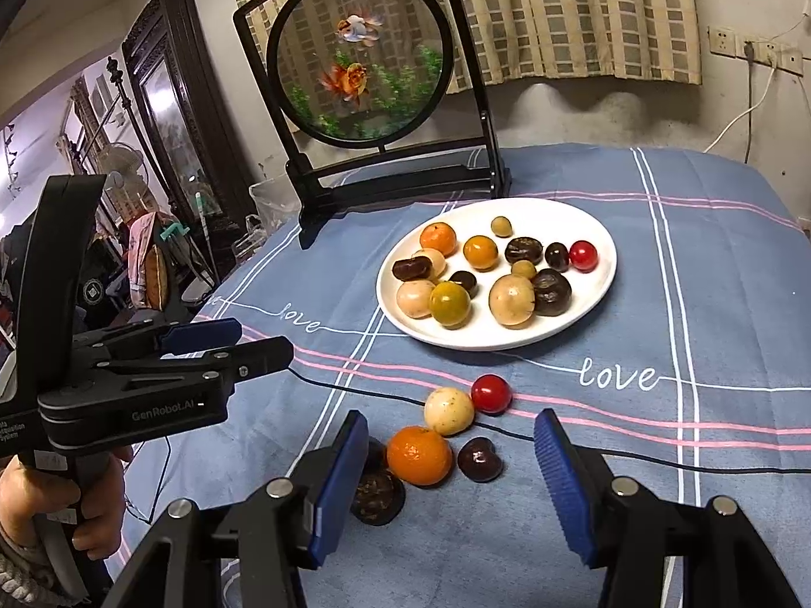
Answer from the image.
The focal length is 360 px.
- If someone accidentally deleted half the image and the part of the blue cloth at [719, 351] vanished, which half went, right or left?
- Right
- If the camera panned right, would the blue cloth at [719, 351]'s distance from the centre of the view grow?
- No
